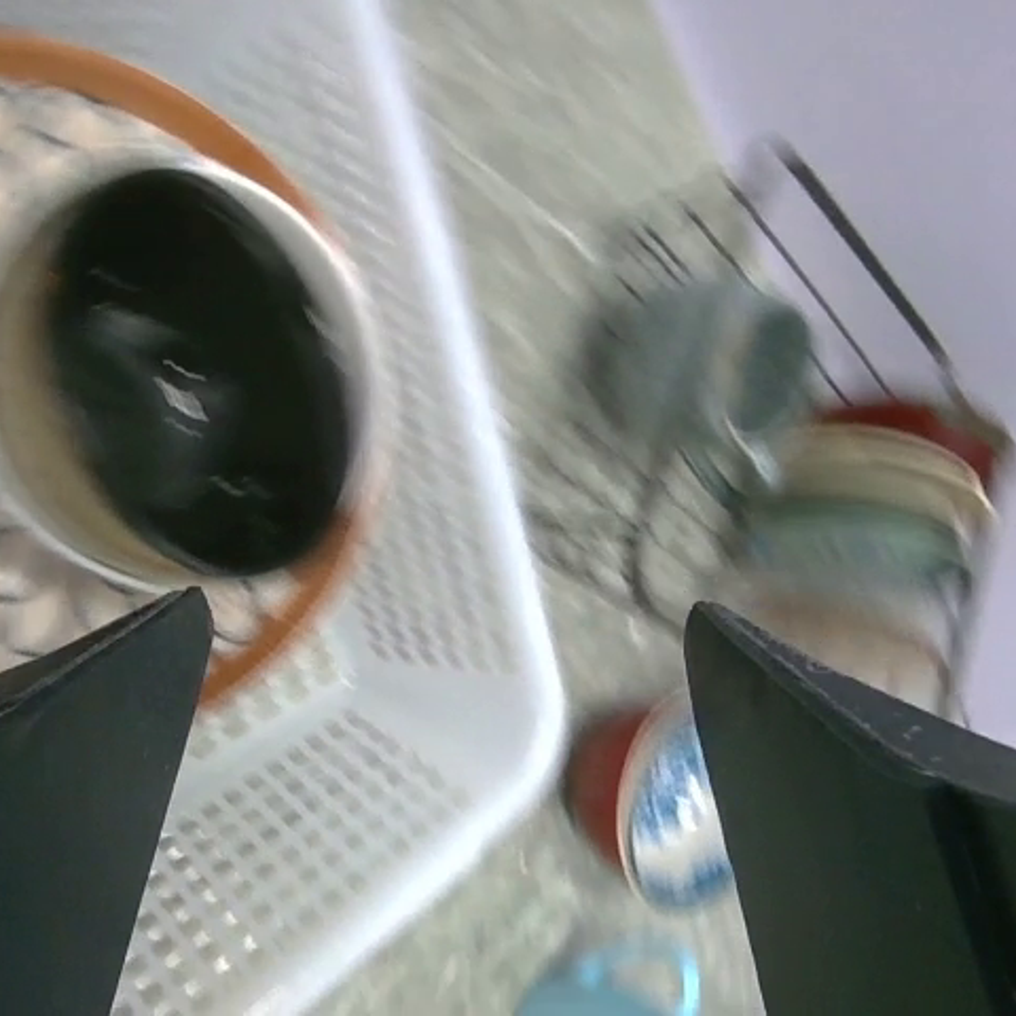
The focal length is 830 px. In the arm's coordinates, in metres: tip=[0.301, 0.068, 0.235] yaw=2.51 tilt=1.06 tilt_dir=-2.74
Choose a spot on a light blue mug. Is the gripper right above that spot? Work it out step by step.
Light blue mug: pixel (591, 974)
Where the gripper would land: (235, 572)
Error right in the image ~ 0.281 m
Error up in the image ~ -0.269 m
Image right, in the arm's axes = (cos(yaw), sin(yaw)) = (cos(2.51), sin(2.51)) = (-0.807, 0.590)
Image up, in the arm's axes = (-sin(yaw), cos(yaw)) = (-0.590, -0.807)
Move = error right * image right + error up * image up = 0.281 * (-0.807, 0.590) + (-0.269) * (-0.590, -0.807) = (-0.068, 0.383) m
Goal = tip + move = (0.301, 0.068) + (-0.068, 0.383) = (0.233, 0.451) m
Length of the move = sqrt((-0.068)**2 + 0.383**2) = 0.389 m
Lined up (within 0.02 m)? 0.389 >= 0.02, so no
